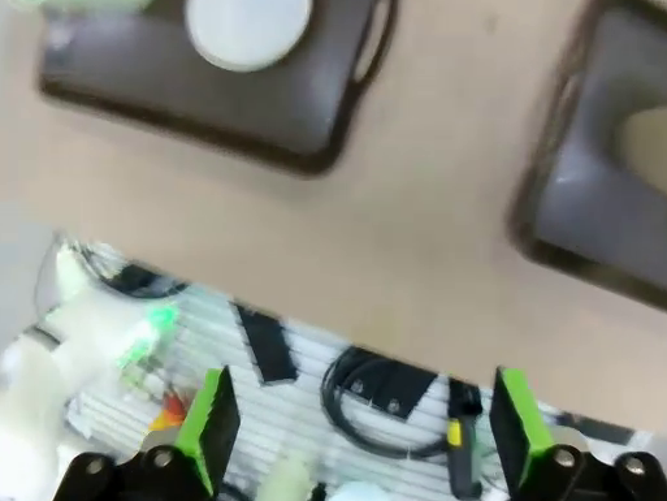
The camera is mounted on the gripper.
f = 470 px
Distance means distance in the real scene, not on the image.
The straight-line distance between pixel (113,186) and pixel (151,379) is 34.6 cm.
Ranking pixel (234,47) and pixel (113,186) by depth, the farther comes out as pixel (113,186).
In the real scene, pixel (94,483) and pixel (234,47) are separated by 41.9 cm, point to point.
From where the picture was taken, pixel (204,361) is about 73.8 cm away.
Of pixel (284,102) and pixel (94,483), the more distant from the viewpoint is pixel (284,102).
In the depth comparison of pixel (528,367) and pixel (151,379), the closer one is pixel (528,367).
